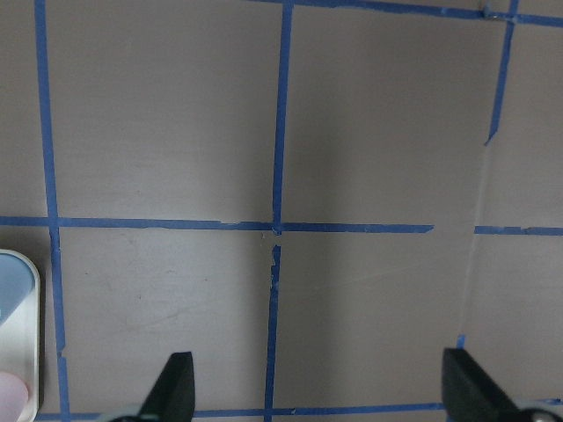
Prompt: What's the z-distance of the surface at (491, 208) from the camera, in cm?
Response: 48.7

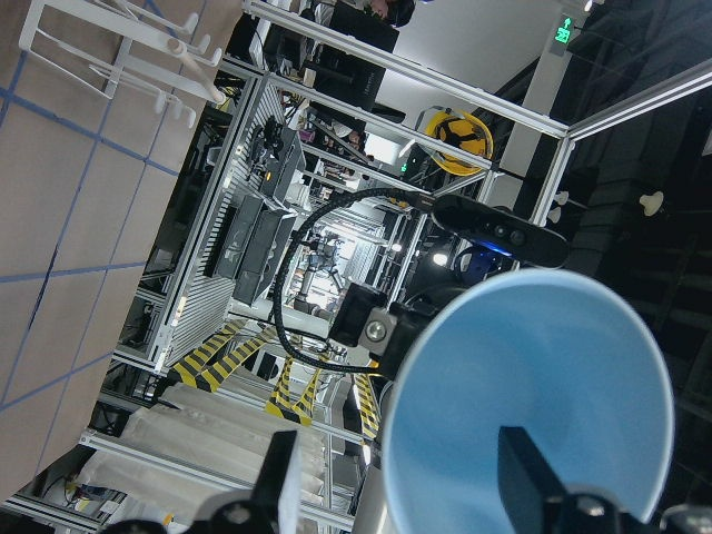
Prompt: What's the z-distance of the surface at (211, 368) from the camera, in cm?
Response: 205.7

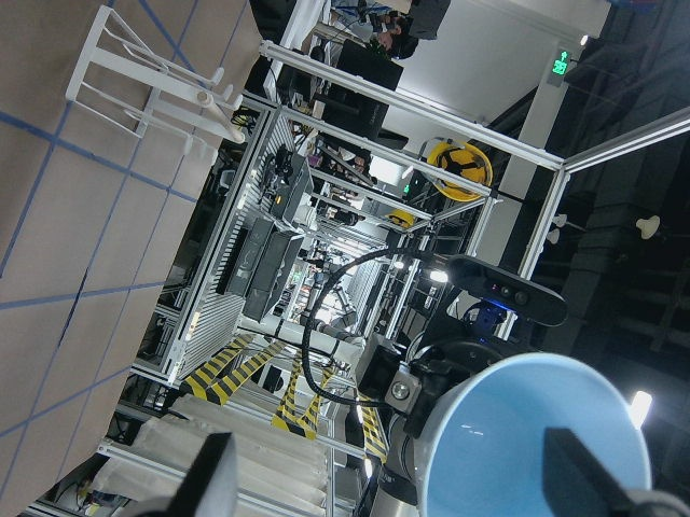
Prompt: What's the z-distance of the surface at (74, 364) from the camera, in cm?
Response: 99.7

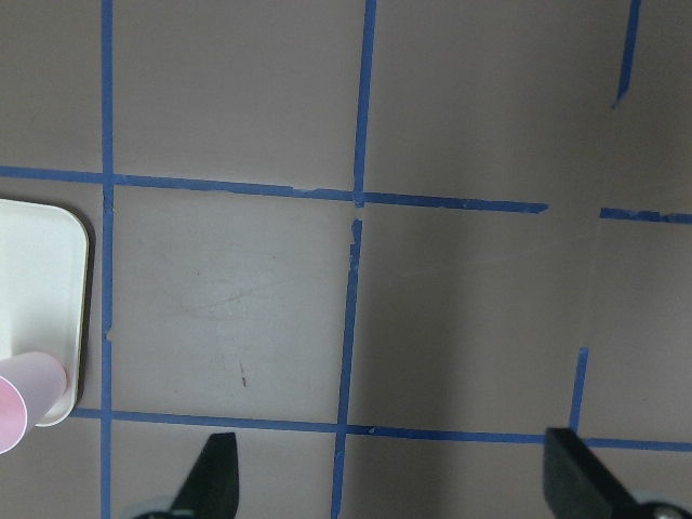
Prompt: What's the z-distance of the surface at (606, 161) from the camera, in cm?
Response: 48.4

